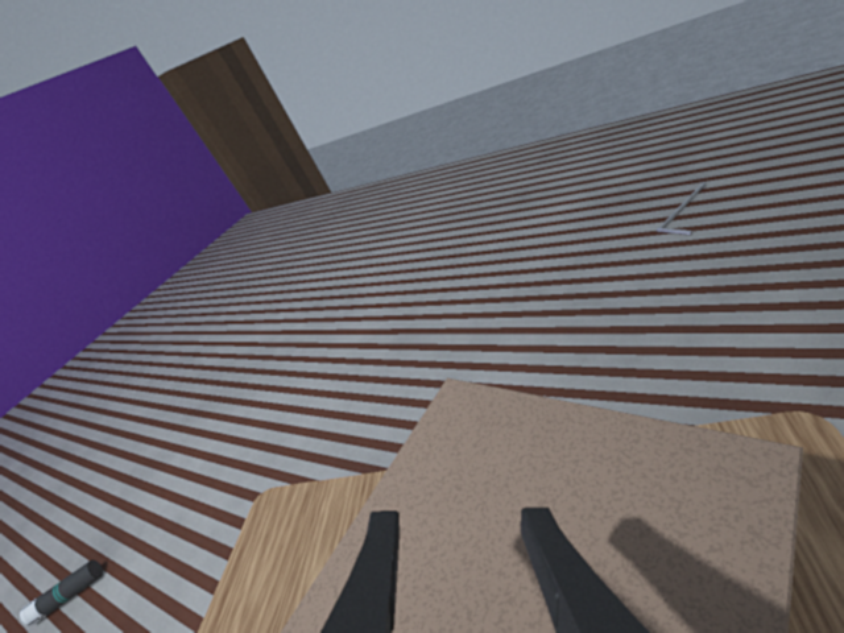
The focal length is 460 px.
Say which of pixel x=740, y=297 and the battery at x=61, y=592 is closer to the gripper's fingertips.
Measured against pixel x=740, y=297 and the battery at x=61, y=592, the gripper tips sit closer to pixel x=740, y=297.
Say which of pixel x=388, y=485 and the hex key at x=677, y=211 is closer to the gripper's fingertips.
Measured against pixel x=388, y=485 and the hex key at x=677, y=211, the gripper tips sit closer to pixel x=388, y=485.
Please estimate how far pixel x=359, y=442 lies ahead of the gripper tips along its pointing axis.
Counting only the direction the gripper points, pixel x=359, y=442 is ahead of the jaw tips by 8 inches.
The gripper needs to line up with pixel x=359, y=442; what side-to-side move does that take?
Measured sideways from the fingers, the position of pixel x=359, y=442 is 2 inches to the left.
